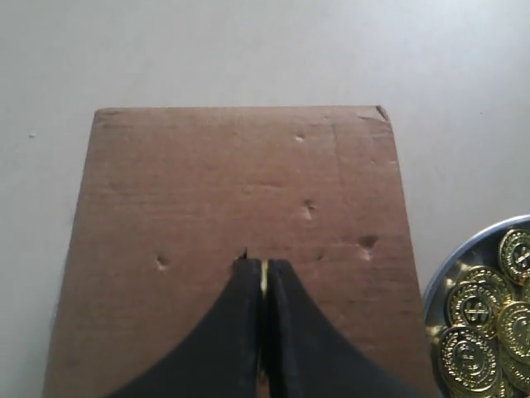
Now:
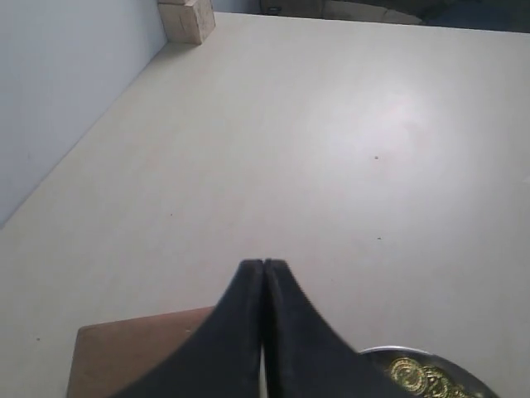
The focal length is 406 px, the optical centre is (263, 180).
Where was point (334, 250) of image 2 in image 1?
[485, 68]
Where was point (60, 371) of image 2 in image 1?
[64, 186]
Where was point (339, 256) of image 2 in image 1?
[494, 77]
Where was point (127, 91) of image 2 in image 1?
out of view
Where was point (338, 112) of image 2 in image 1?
out of view
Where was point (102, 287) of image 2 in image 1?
[123, 78]
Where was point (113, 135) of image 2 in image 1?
out of view
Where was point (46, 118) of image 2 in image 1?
out of view
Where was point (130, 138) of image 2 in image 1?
out of view
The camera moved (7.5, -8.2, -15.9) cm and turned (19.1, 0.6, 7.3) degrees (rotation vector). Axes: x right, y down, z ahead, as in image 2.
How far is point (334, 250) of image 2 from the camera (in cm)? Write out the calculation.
Match in image 1: (485, 68)
Lens distortion: small
With the camera's turn undone = (485, 68) rotated by (-19.1, -0.6, -7.3) degrees = (463, 180)
Disparity in x = 463 - 334 = 129 px
Pixels from centre = 463 - 263 = 200 px
Depth = (focal length * move right - pixels from centre * move ahead) / disparity = (406 * 7.5 - 200 * (-15.9)) / 129 = (3045 - (-3180)) / 129 = 6225 / 129 = 48.3 cm
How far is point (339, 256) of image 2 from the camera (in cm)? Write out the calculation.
Match in image 1: (494, 77)
Lens distortion: small
With the camera's turn undone = (494, 77) rotated by (-19.1, -0.6, -7.3) degrees = (474, 187)
Disparity in x = 474 - 339 = 135 px
Pixels from centre = 474 - 263 = 211 px
Depth = (focal length * move right - pixels from centre * move ahead) / disparity = (406 * 7.5 - 211 * (-15.9)) / 135 = (3045 - (-3354.9)) / 135 = 6399.9 / 135 = 47.4 cm
